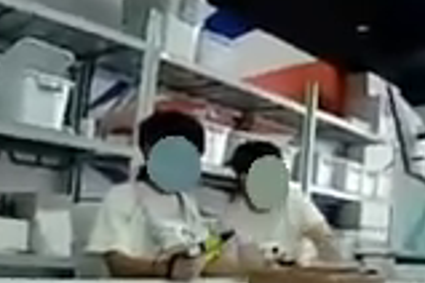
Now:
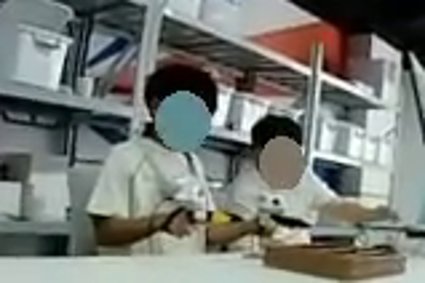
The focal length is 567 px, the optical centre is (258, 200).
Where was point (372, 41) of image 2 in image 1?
[369, 78]
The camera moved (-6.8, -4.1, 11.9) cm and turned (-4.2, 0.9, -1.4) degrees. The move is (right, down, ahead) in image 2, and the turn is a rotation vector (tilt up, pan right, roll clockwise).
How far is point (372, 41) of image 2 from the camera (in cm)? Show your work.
Same point in image 1: (369, 78)
Lens distortion: too large to triangulate
Depth ~ 527.5 cm
